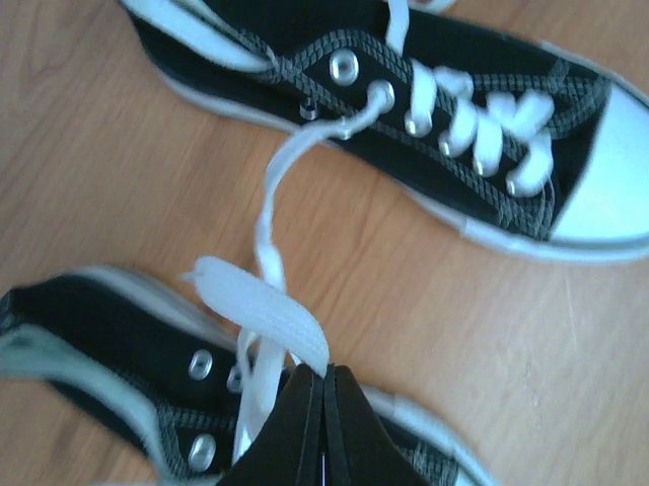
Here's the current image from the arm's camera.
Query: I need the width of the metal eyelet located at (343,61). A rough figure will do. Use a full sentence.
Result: The real-world width of the metal eyelet located at (343,61) is close to 1 cm.
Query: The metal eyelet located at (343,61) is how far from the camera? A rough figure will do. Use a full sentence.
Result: In camera coordinates, the metal eyelet located at (343,61) has a depth of 15 cm.
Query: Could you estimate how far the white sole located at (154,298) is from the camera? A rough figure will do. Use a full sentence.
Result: The picture puts the white sole located at (154,298) at a depth of 18 cm.
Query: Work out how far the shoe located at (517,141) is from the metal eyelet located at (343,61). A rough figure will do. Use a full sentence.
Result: From the shoe located at (517,141) to the metal eyelet located at (343,61) it is 7 cm.
